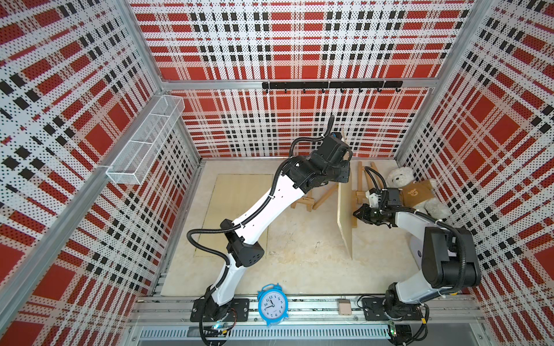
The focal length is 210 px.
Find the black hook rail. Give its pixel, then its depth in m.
(303, 85), 0.896 m
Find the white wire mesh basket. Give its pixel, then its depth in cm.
(132, 166), 69.2 cm
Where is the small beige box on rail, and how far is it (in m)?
(344, 307), 0.740 m
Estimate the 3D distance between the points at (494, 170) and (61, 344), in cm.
131.7
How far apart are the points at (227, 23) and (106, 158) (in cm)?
60.7
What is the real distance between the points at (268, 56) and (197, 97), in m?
0.38
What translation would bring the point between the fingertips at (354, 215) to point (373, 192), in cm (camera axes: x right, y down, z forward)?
6.0, -10.8, -6.3
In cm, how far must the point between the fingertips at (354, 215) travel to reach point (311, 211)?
19.8
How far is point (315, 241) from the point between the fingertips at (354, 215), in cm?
20.7
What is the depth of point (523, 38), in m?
0.60
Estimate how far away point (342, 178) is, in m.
0.62
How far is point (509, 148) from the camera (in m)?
0.64
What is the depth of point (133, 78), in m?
0.77
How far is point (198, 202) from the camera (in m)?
1.04
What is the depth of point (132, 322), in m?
0.74
